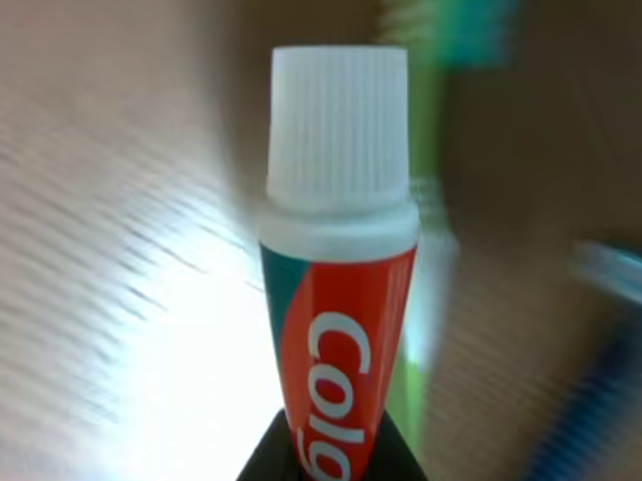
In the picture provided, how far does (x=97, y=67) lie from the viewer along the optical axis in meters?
0.13

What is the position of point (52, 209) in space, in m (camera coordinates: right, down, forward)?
(-0.074, -0.008, 0.138)

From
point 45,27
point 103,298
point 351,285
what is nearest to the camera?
point 351,285

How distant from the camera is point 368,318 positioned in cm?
6.4

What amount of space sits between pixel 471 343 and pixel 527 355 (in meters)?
0.02

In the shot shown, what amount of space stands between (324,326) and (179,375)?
10.7 centimetres

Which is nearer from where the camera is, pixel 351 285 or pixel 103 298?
pixel 351 285

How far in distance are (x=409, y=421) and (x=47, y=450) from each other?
0.392 feet

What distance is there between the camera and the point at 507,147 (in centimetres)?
14.0

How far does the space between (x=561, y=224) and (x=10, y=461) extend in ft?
0.62

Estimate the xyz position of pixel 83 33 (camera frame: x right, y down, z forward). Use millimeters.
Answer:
(-58, -51, 125)

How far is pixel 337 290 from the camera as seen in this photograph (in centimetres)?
6.3

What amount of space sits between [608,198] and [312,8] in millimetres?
98

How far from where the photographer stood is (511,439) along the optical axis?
17.1cm

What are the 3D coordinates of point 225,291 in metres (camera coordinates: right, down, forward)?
(-0.028, 0.015, 0.148)

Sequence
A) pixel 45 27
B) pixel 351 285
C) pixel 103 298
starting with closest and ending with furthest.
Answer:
1. pixel 351 285
2. pixel 45 27
3. pixel 103 298

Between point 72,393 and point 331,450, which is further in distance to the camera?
point 72,393

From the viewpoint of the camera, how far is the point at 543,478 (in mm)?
177

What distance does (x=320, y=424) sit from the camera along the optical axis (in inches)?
2.66

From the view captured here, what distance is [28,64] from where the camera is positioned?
0.13 meters

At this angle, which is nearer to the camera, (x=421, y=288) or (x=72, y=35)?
(x=72, y=35)

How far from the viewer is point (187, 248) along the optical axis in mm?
144

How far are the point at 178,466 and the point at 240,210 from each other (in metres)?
0.09
